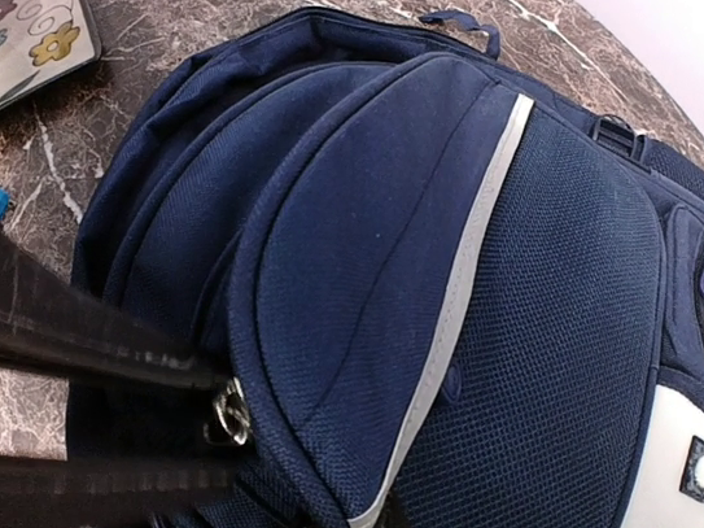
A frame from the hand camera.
Operator: What depth does the camera see the point at x=81, y=91 at?
Robot: 0.260 m
Operator: How far away from the viewer does the point at x=473, y=475 sit?
Robot: 0.120 m
Operator: I want to know how far the point at x=534, y=8 is from the camera.
Robot: 0.363 m
Operator: Give an estimate of the distance between the point at x=576, y=64 and the point at x=486, y=418.
Robot: 0.341 m
Operator: For the point at x=486, y=418 and the point at x=635, y=4, whose distance to the camera is larger?
Robot: the point at x=635, y=4
